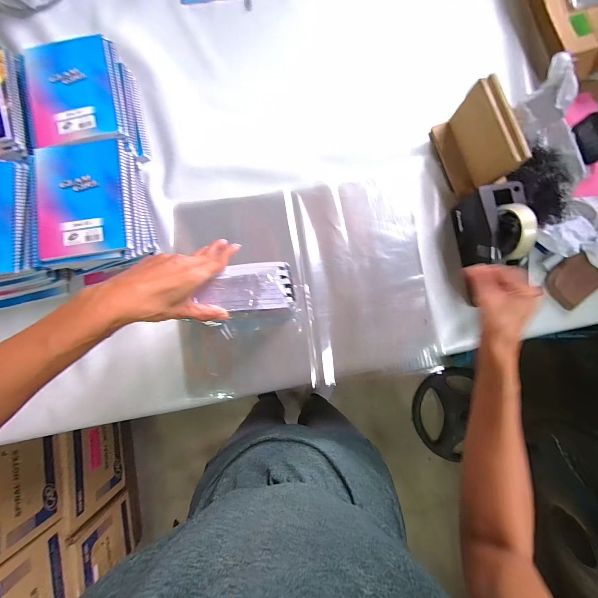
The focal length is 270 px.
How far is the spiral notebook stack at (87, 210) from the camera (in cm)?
51.0
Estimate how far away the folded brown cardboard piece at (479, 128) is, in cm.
50.7
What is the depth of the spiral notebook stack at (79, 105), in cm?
53.6
